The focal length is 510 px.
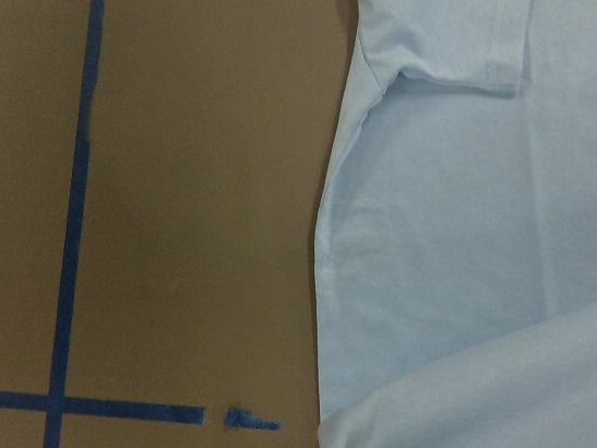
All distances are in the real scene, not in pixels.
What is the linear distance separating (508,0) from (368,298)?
0.21 meters

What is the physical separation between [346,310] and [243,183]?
0.336 feet

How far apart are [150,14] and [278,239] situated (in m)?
0.17

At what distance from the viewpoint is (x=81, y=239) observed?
32.3 centimetres

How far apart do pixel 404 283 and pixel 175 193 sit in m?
0.15

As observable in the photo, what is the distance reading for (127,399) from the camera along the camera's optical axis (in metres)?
0.32

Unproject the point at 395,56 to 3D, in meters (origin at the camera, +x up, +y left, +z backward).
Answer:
(0.107, -0.062, -0.321)

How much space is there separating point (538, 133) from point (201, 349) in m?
0.25

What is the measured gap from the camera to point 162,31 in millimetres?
329

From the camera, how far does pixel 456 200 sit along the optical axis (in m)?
0.31

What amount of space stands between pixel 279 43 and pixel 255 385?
21.6 centimetres

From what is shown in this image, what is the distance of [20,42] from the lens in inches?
13.08

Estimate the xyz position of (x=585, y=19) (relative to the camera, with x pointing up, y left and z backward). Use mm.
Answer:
(129, -182, -315)

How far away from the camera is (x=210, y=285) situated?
31.9 centimetres

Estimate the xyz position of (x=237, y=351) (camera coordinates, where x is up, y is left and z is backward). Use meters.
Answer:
(-0.078, 0.038, -0.316)

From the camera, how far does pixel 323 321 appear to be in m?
0.31

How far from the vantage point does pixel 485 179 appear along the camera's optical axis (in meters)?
0.31

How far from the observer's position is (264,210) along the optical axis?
0.32 m
